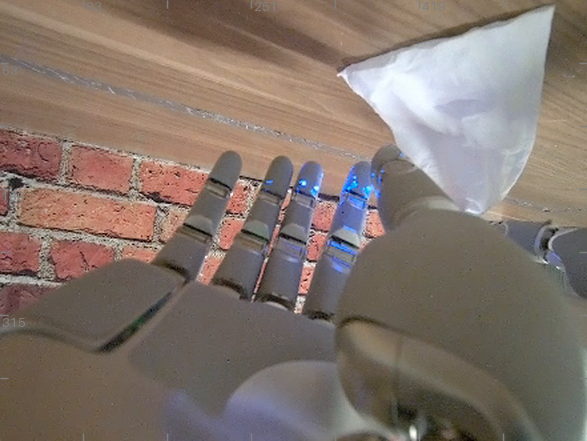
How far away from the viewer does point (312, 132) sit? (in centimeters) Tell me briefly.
Point (312, 132) sits about 30.3 centimetres away.
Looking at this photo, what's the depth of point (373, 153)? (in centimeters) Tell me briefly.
Depth: 33.7 centimetres.
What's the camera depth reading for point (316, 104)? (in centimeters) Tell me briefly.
I'd estimate 24.1 centimetres.
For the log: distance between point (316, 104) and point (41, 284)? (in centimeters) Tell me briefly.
48.6 centimetres or so.
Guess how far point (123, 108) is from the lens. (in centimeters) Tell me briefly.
I'd say 30.7 centimetres.
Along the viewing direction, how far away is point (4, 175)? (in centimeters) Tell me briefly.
Its depth is about 43.9 centimetres.
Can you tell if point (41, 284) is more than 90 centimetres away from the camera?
no
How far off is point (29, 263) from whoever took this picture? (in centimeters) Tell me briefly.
About 44.7 centimetres.
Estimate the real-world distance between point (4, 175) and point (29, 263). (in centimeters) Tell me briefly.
Best guess: 12.2 centimetres.
